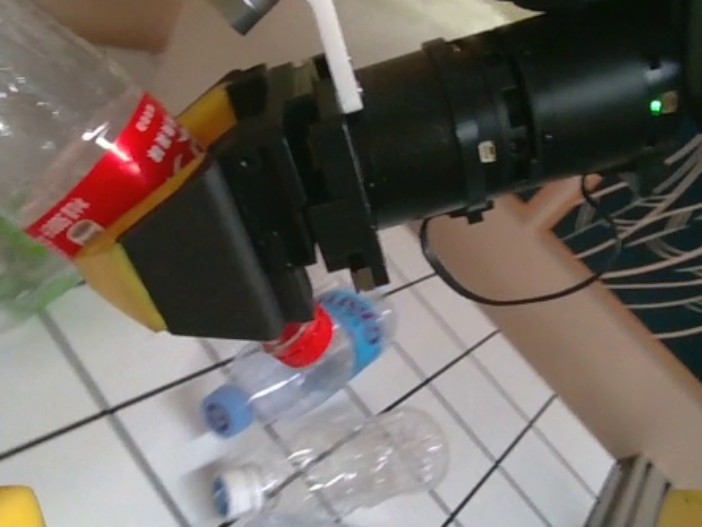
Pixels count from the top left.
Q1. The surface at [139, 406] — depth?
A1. Depth: 40.3 cm.

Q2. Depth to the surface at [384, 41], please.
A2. About 37.4 cm from the camera.

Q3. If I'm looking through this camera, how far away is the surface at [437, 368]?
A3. The surface at [437, 368] sits about 63.1 cm away.

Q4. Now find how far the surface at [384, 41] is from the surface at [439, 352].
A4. Approximately 36.6 cm.

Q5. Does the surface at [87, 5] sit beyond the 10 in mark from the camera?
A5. yep

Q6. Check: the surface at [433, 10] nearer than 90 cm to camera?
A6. yep

